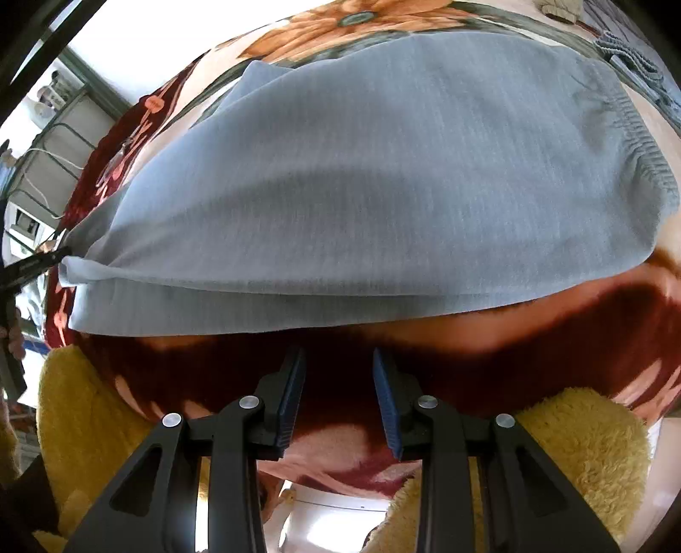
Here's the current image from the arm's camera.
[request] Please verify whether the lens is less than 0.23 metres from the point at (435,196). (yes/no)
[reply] Yes.
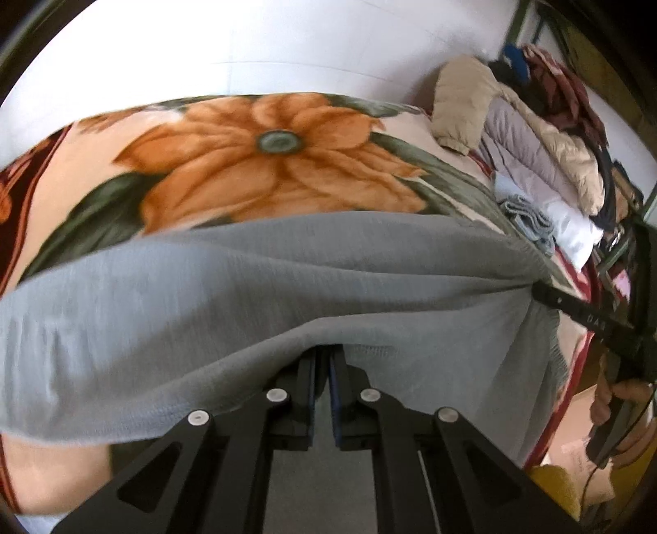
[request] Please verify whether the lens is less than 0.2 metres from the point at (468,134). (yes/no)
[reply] No.
